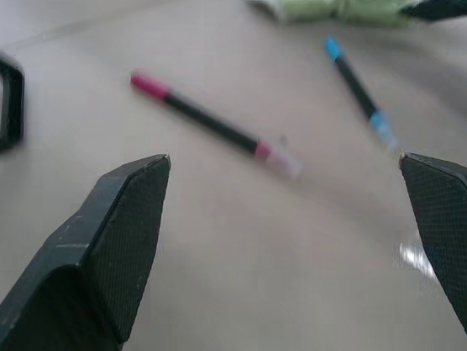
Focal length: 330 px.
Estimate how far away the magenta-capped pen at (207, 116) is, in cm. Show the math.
Actual size ≈ 13.7 cm
Edge pixels: (134, 73), (300, 171)
Apparent size = √((300 − 134)² + (171 − 73)²) = 193 px
Distance = focal length × actual size ÷ apparent size = 330 × 13.7 ÷ 193 = 23.4 cm
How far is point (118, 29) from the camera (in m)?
0.28
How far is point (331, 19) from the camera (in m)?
0.35
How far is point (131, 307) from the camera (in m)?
0.07
